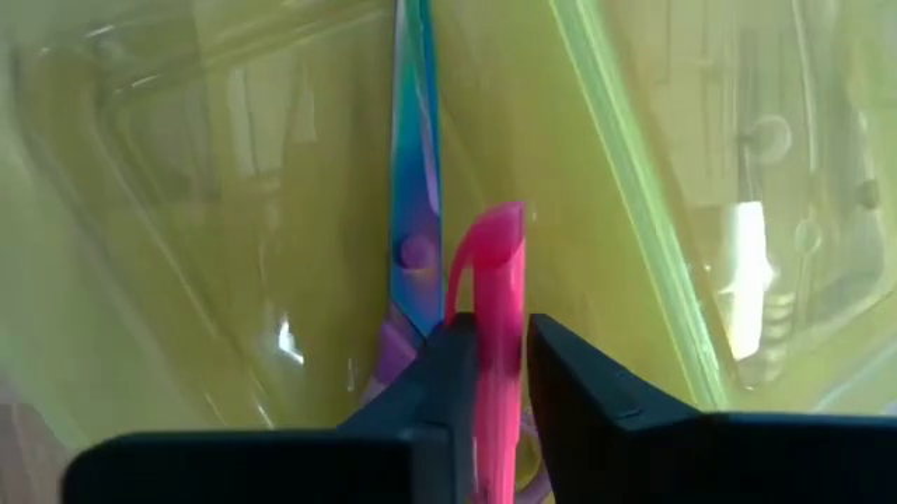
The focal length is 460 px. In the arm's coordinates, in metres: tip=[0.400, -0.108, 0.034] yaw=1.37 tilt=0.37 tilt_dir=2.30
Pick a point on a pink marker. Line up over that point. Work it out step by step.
Pink marker: pixel (491, 282)
Spot straight below the gripper: (501, 331)
Gap right in the image ≈ -0.005 m
Gap up in the image ≈ 0.012 m
Image right, in the arm's axes = (cos(yaw), sin(yaw)) = (cos(1.37), sin(1.37)) = (0.199, 0.980)
Image up, in the arm's axes = (-sin(yaw), cos(yaw)) = (-0.980, 0.199)
Move = gap right · image right + gap up · image up = -0.005 · (0.199, 0.980) + 0.012 · (-0.980, 0.199) = (-0.013, -0.003) m
Target = tip + move = (0.400, -0.108) + (-0.013, -0.003) = (0.387, -0.111) m
Length of the move = √((-0.013)² + (-0.003)²) = 0.013 m
Lined up before the move (within 0.02 m)? 0.013 < 0.02, so yes
